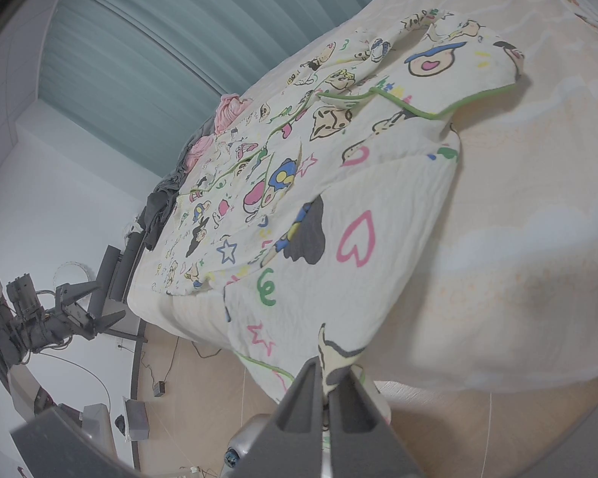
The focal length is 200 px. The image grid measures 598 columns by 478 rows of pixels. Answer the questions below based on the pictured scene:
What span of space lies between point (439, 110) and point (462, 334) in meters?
0.10

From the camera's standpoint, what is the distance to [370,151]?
85 mm

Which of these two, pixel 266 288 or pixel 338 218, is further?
pixel 266 288

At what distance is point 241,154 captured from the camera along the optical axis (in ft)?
0.96

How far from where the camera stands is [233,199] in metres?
0.24

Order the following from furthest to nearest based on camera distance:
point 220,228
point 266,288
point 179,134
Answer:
point 179,134 > point 220,228 > point 266,288

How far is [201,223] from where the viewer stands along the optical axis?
292mm

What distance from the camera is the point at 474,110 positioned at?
7.1 centimetres

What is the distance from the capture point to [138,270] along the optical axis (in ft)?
2.44

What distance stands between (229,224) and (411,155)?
0.579ft

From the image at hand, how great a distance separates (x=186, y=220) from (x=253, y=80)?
156.7 cm

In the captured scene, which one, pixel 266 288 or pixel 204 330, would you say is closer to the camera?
pixel 266 288

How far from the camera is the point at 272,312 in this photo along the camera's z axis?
103mm

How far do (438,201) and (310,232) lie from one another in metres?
0.06

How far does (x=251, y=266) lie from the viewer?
12.9cm

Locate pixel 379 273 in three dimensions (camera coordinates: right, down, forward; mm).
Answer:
(28, 12, 64)

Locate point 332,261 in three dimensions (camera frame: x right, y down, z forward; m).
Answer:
(0.014, 0.009, 0.080)

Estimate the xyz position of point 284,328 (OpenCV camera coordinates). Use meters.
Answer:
(-0.008, 0.046, 0.097)

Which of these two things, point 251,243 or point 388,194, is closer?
point 388,194

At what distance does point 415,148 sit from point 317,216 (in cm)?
5.3

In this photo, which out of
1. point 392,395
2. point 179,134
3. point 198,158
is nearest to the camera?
point 392,395

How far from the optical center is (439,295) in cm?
6.3

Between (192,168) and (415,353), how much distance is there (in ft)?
3.36
